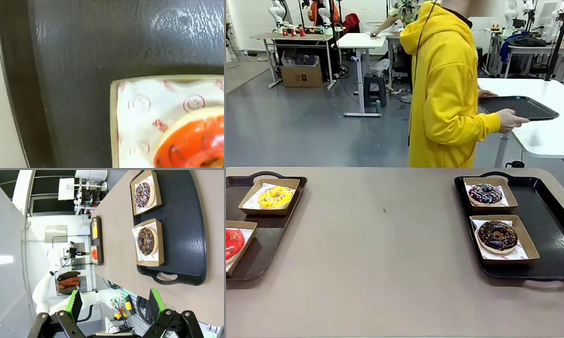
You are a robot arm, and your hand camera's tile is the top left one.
Q1. Could you estimate how far the glossy red donut at x=209, y=161 is from the camera?
A1. 180 millimetres

Q2. distance camera point x=108, y=116
A2. 214 millimetres

Q3. What distance is there between the paper-lined cardboard box at x=133, y=101 and the glossy red donut at x=209, y=161?
A3. 79 millimetres

Q4. Verify: point x=59, y=135 has smaller depth from the camera than point x=161, y=95. Reply YES or NO.
A4. NO

Q5. From point x=211, y=61, how far is point x=189, y=132?
A5. 63 millimetres

Q6. What's the camera depth reading for the paper-lined cardboard box at x=133, y=101?
A6. 190 millimetres

